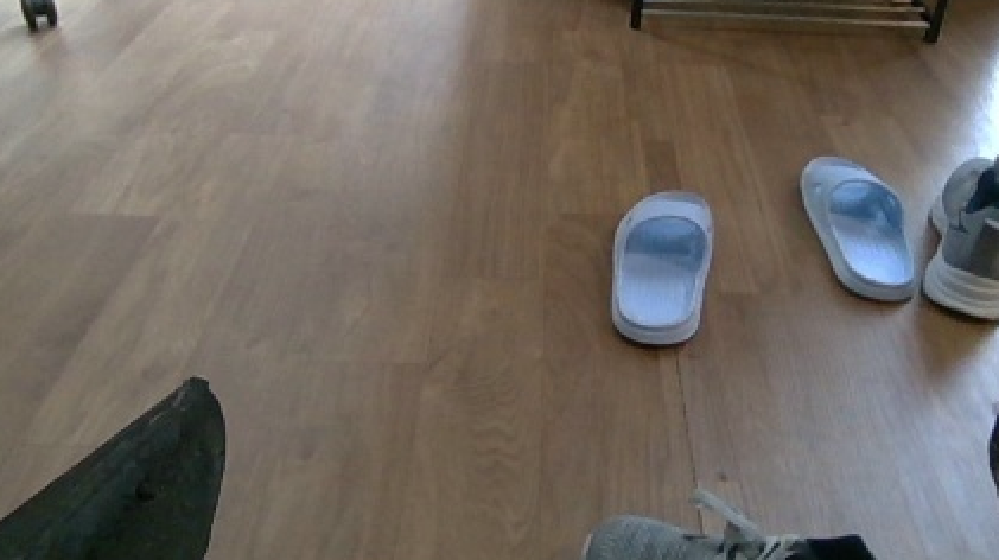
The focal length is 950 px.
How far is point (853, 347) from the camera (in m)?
0.867
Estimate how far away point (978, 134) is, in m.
1.219
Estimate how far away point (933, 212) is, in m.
1.040
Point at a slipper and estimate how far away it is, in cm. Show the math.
Position in the image: (665, 238)
Edge pixels: (615, 269), (708, 269)
Apparent span = 708 − 615 = 93 px
Real span ≈ 9.0 cm
Distance = focal length × real span / apparent span = 950 × 9.0 / 93 = 91.9 cm
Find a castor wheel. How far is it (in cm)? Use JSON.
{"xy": [36, 5], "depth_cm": 152.0}
